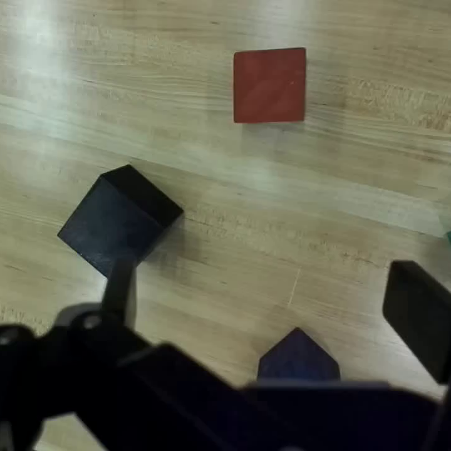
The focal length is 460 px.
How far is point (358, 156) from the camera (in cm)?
36.7
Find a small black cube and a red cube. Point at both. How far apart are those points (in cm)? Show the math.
Small black cube: at (125, 213), depth ≈ 35.4 cm
Red cube: at (267, 69), depth ≈ 31.6 cm
Offset in the image plane ≈ 14.2 cm
Depth offset = 35.4 − 31.6 = 3.8 cm
Distance = √(offset in the image plane² + depth offset²) = √(14.2² + 3.8²) = 14.7 cm
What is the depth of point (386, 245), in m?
0.378
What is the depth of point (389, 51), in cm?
34.4
